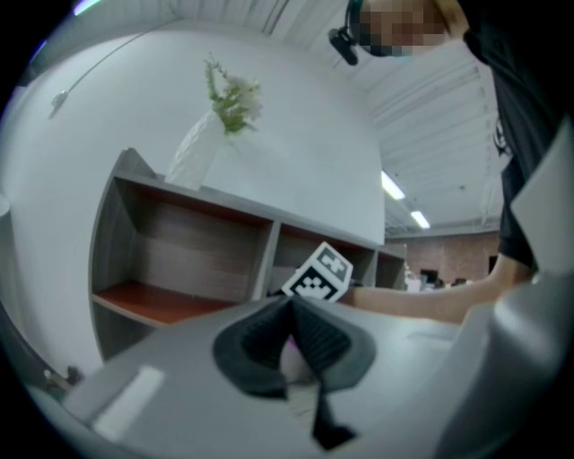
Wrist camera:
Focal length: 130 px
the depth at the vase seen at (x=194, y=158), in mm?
Approximately 196 mm.

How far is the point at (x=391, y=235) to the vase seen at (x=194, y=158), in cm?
Approximately 642.6 cm.

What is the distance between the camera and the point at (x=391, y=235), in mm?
Approximately 4811 mm.

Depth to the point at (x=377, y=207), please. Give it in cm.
Approximately 63.2 cm.

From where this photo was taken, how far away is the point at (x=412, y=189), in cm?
Approximately 223.0 cm.

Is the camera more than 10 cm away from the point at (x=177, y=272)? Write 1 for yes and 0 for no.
1

